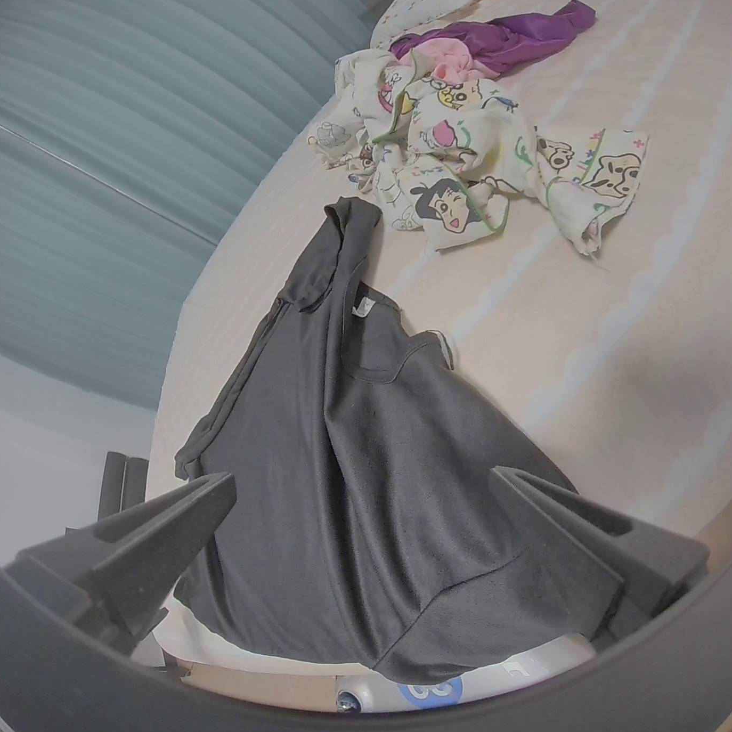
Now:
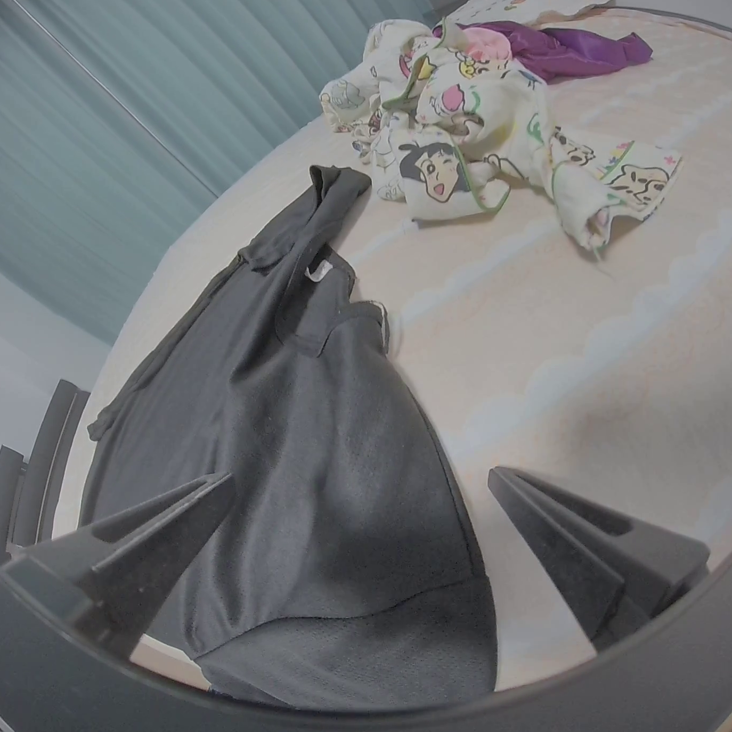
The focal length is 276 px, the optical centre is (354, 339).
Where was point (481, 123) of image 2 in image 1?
[475, 154]
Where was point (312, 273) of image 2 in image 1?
[357, 310]
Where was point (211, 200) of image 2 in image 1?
[210, 248]
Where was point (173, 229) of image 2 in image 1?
[181, 284]
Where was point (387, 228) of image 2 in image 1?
[412, 258]
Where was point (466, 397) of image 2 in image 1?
[521, 391]
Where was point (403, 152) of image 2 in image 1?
[415, 195]
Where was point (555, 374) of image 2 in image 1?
[581, 359]
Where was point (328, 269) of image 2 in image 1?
[372, 304]
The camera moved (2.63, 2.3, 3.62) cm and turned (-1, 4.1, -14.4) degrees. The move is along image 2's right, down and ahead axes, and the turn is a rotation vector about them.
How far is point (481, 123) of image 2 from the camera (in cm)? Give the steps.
Match in image 1: (475, 154)
Lens distortion: too large to triangulate
Depth ≈ 13.6 cm
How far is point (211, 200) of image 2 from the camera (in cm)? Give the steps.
Match in image 1: (210, 248)
Lens distortion: too large to triangulate
Depth ≈ 139.7 cm
